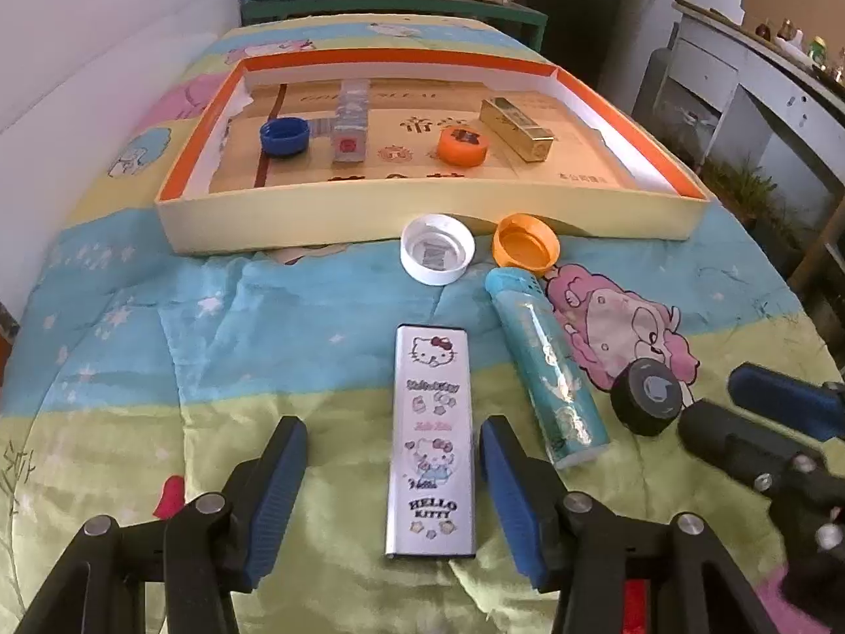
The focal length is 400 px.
Vertically in the image, from the white Hello Kitty box seen at <430, 520> to the orange round lid seen at <463, 148>: up or down? -> Up
is the white Hello Kitty box seen at <430, 520> more than 6 cm across -> No
For the orange round lid seen at <463, 148> to reach the white Hello Kitty box seen at <430, 520>, which depth direction relative to the camera is needed: farther or closer? -> Closer
